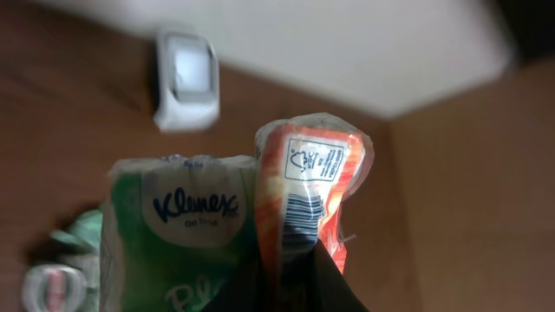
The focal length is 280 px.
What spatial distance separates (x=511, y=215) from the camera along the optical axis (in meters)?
0.722

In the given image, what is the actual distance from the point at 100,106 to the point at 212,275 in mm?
389

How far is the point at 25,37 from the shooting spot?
342mm

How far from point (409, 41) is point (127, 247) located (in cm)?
61.5

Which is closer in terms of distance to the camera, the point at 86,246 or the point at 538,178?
the point at 86,246

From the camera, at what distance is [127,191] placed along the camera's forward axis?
0.292ft

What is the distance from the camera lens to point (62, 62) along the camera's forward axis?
365mm

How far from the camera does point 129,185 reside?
0.089m

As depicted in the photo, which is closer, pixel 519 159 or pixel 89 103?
pixel 89 103

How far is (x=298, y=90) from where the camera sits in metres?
0.680

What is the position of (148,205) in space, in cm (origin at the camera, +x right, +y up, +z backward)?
(-4.0, -1.5, -8.7)

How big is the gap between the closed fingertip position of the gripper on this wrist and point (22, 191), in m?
0.361

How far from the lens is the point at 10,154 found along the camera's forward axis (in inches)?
12.33

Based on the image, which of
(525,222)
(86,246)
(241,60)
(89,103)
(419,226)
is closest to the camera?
(86,246)

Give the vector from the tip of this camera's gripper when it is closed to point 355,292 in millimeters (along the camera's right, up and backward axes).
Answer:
(185, -292, -575)

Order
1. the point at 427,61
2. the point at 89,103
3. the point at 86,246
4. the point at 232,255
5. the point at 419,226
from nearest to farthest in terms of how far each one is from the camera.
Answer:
1. the point at 232,255
2. the point at 86,246
3. the point at 89,103
4. the point at 427,61
5. the point at 419,226

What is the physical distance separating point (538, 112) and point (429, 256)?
0.495 metres

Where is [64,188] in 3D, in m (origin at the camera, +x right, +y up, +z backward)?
(-0.261, -0.039, -0.339)

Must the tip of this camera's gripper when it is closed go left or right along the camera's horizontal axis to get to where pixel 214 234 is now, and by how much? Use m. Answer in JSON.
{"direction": "left", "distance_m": 0.019}

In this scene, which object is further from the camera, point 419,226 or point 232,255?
point 419,226

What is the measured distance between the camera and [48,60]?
1.162ft

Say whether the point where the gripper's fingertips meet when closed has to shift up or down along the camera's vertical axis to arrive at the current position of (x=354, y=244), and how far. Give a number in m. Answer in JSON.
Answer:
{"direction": "down", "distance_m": 0.188}

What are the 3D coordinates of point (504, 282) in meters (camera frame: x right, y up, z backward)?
(0.592, -0.330, -0.732)

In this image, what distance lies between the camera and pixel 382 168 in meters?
0.892

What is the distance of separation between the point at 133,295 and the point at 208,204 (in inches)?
1.41

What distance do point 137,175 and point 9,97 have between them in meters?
0.361

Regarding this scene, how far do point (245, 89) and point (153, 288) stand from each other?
510mm
